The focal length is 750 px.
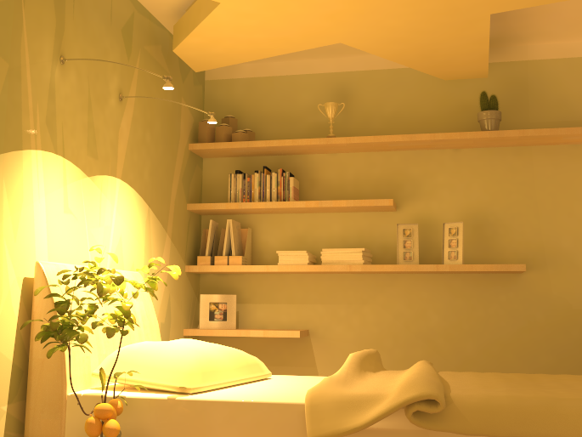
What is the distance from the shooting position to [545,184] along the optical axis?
474cm

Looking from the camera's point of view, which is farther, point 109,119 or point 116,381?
point 109,119

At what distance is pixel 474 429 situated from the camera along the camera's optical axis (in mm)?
2528

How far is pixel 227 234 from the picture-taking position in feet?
15.9

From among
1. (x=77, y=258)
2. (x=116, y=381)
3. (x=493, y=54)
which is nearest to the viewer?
(x=116, y=381)

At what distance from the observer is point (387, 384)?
2992 millimetres

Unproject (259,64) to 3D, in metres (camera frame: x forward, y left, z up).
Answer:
(5.22, 0.22, 1.08)

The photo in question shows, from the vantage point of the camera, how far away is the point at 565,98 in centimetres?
478

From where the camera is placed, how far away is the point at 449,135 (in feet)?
15.1

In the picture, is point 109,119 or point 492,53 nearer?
point 109,119

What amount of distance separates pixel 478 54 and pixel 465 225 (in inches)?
43.6

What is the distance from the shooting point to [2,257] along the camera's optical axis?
285cm

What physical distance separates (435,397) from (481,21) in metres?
2.11

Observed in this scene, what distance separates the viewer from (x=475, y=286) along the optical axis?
476 cm

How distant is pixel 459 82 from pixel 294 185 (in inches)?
50.4

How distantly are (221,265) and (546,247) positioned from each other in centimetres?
202

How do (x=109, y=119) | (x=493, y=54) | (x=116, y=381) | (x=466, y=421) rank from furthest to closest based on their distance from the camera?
1. (x=493, y=54)
2. (x=109, y=119)
3. (x=116, y=381)
4. (x=466, y=421)

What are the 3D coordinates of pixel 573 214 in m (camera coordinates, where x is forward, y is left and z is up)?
(4.69, -1.74, 0.03)

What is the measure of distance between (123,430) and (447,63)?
9.25 ft

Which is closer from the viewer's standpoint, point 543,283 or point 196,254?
point 543,283

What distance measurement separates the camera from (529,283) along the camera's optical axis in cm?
470

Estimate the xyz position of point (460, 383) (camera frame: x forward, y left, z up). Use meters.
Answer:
(3.09, -0.68, -0.66)

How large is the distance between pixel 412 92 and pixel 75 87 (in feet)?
7.87
